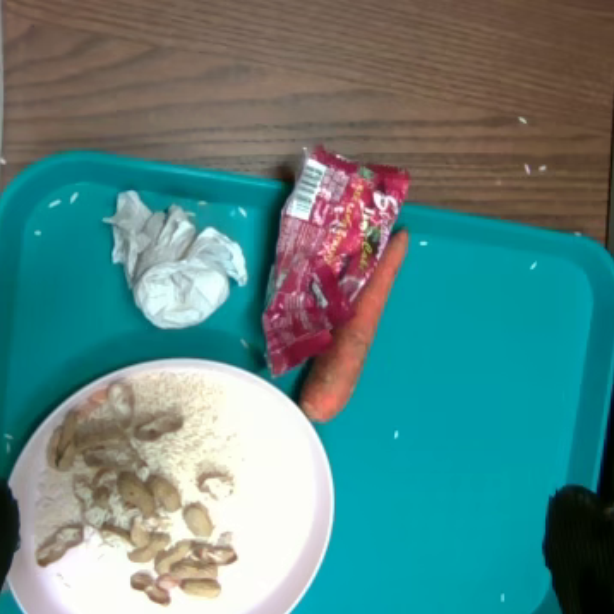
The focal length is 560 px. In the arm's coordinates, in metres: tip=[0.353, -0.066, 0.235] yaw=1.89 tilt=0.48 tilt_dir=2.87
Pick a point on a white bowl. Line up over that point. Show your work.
White bowl: pixel (69, 589)
Going straight down, the gripper lands at: (166, 342)
Offset right in the image ~ -0.056 m
Offset up in the image ~ -0.141 m
Image right, in the arm's axes = (cos(yaw), sin(yaw)) = (cos(1.89), sin(1.89)) = (-0.314, 0.949)
Image up, in the arm's axes = (-sin(yaw), cos(yaw)) = (-0.949, -0.314)
Move = offset right * image right + offset up * image up = -0.056 * (-0.314, 0.949) + (-0.141) * (-0.949, -0.314) = (0.151, -0.009) m
Goal = tip + move = (0.353, -0.066) + (0.151, -0.009) = (0.504, -0.075) m
Length of the move = sqrt(0.151**2 + (-0.009)**2) = 0.151 m
Lined up before the move (within 0.02 m)? 0.151 >= 0.02, so no
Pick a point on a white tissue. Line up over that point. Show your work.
White tissue: pixel (180, 263)
Going straight down, the gripper lands at: (166, 342)
Offset right in the image ~ 0.006 m
Offset up in the image ~ 0.046 m
Image right, in the arm's axes = (cos(yaw), sin(yaw)) = (cos(1.89), sin(1.89)) = (-0.314, 0.949)
Image up, in the arm's axes = (-sin(yaw), cos(yaw)) = (-0.949, -0.314)
Move = offset right * image right + offset up * image up = 0.006 * (-0.314, 0.949) + 0.046 * (-0.949, -0.314) = (-0.046, -0.009) m
Goal = tip + move = (0.353, -0.066) + (-0.046, -0.009) = (0.307, -0.075) m
Length of the move = sqrt((-0.046)**2 + (-0.009)**2) = 0.047 m
Lined up before the move (within 0.02 m)? 0.047 >= 0.02, so no
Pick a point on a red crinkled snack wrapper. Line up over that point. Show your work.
Red crinkled snack wrapper: pixel (340, 213)
Going straight down, the gripper lands at: (166, 342)
Offset right in the image ~ 0.095 m
Offset up in the image ~ 0.075 m
Image right, in the arm's axes = (cos(yaw), sin(yaw)) = (cos(1.89), sin(1.89)) = (-0.314, 0.949)
Image up, in the arm's axes = (-sin(yaw), cos(yaw)) = (-0.949, -0.314)
Move = offset right * image right + offset up * image up = 0.095 * (-0.314, 0.949) + 0.075 * (-0.949, -0.314) = (-0.101, 0.067) m
Goal = tip + move = (0.353, -0.066) + (-0.101, 0.067) = (0.252, 0.001) m
Length of the move = sqrt((-0.101)**2 + 0.067**2) = 0.121 m
Lined up before the move (within 0.02 m)? 0.121 >= 0.02, so no
